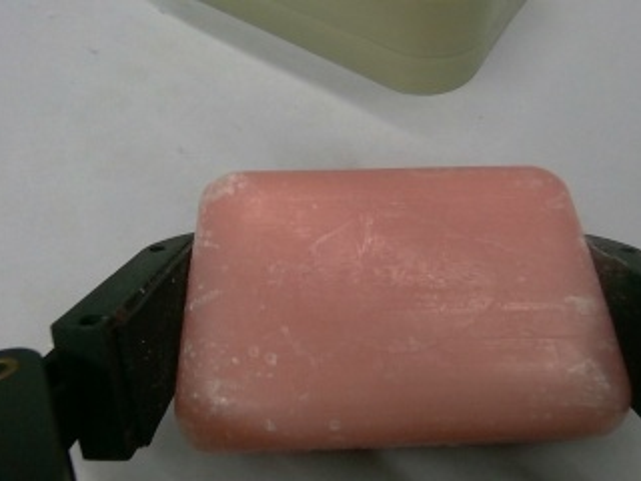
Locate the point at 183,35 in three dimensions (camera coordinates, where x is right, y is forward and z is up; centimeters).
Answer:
(-4.6, 14.9, 6.9)

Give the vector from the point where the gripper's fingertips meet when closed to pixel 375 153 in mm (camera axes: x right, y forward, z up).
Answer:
(0, 12, 33)

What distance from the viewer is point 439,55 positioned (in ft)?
0.397

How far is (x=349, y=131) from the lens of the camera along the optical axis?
5.02 inches

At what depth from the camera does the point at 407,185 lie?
0.082 metres

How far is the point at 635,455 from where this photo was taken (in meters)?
0.087

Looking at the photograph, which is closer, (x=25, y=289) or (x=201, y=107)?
(x=25, y=289)

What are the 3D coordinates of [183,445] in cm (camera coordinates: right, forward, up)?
(-2.9, 9.2, -4.3)

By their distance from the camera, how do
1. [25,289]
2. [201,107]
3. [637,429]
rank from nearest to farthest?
1. [637,429]
2. [25,289]
3. [201,107]

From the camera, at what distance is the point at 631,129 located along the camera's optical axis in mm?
124

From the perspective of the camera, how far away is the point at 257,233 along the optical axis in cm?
7.9

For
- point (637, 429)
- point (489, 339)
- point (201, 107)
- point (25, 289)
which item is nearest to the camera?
point (489, 339)

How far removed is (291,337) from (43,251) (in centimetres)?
8.1

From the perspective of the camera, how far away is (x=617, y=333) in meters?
0.076

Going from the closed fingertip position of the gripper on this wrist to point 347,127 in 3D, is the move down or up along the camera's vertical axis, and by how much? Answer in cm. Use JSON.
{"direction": "up", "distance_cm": 4.2}

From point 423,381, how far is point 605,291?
43 millimetres

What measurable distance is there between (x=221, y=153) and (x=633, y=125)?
123mm

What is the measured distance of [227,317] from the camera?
0.072 metres

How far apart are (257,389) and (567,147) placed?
0.111 meters

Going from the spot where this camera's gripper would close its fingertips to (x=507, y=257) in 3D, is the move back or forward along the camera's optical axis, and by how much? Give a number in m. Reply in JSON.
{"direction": "back", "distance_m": 0.038}

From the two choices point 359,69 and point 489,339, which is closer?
point 489,339

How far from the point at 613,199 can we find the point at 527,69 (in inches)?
2.02

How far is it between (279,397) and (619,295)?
0.208 feet

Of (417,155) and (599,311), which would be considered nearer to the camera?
(599,311)

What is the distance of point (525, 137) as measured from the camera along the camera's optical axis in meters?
0.124

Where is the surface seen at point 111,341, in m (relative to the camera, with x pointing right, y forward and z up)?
(-0.030, 0.064, -0.015)

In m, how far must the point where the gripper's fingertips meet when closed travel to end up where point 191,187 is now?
0.057
